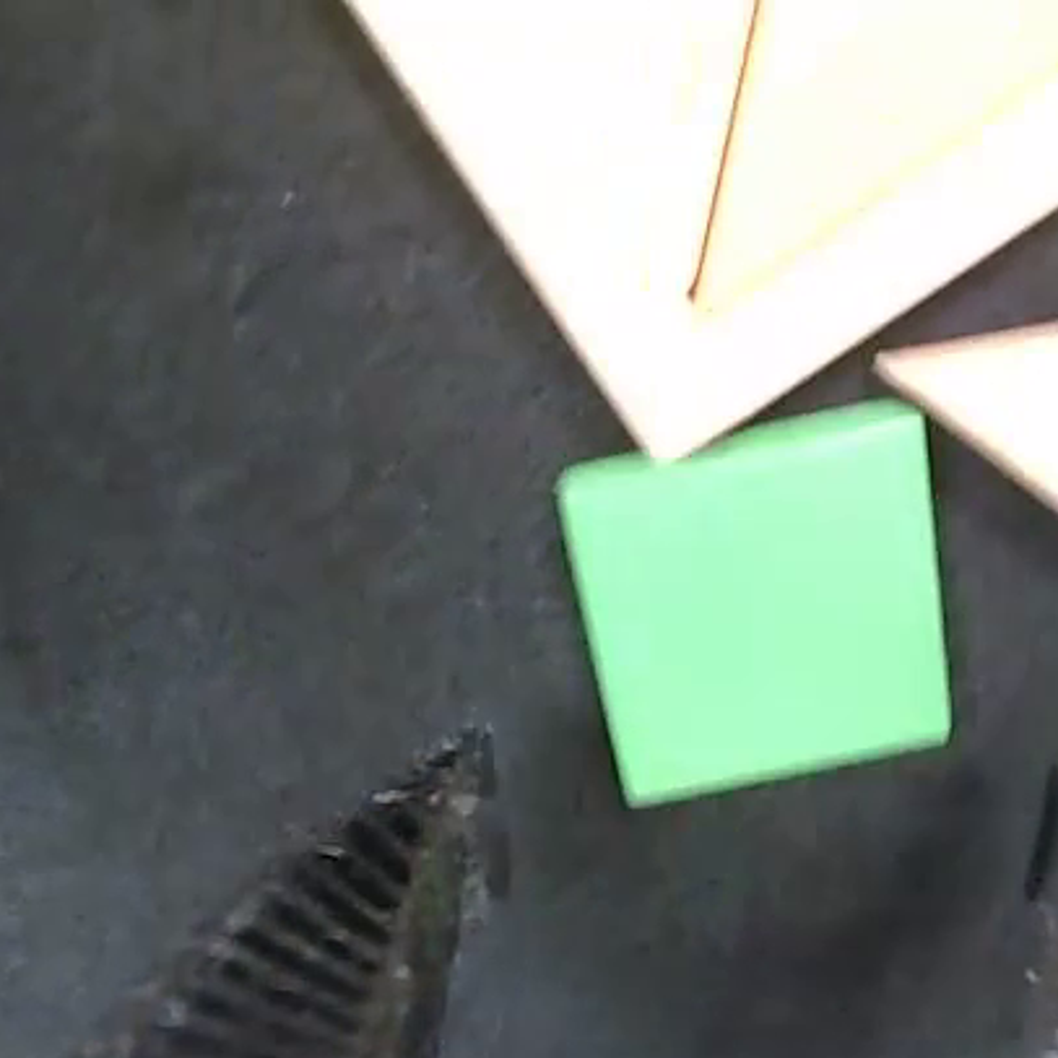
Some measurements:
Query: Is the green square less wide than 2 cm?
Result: No.
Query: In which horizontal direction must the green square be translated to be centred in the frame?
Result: Left.
